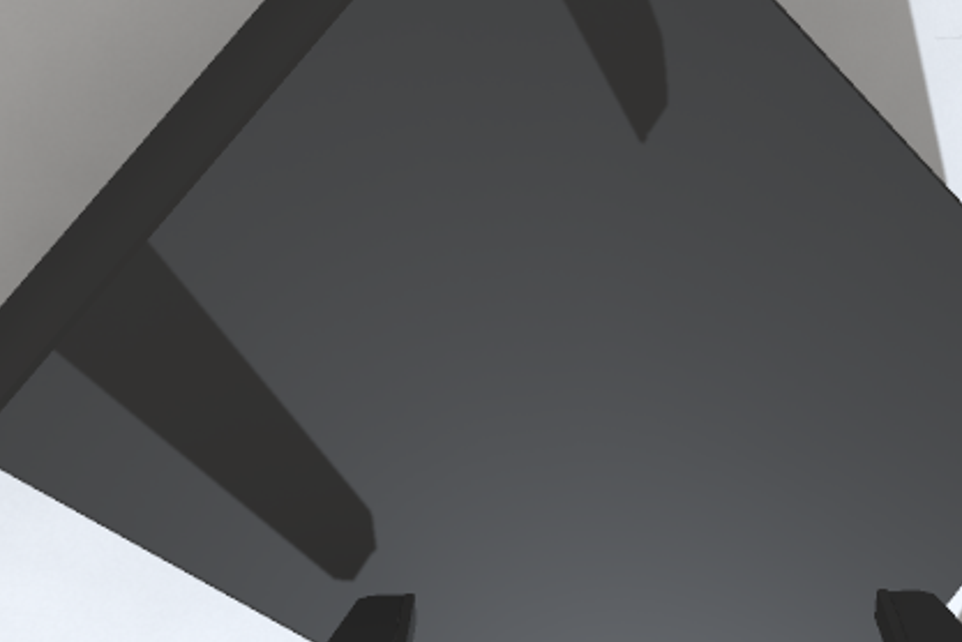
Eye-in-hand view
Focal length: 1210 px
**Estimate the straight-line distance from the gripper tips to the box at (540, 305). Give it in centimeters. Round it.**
4

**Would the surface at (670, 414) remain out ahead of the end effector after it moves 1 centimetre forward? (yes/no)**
yes

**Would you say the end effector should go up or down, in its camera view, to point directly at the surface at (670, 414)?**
up

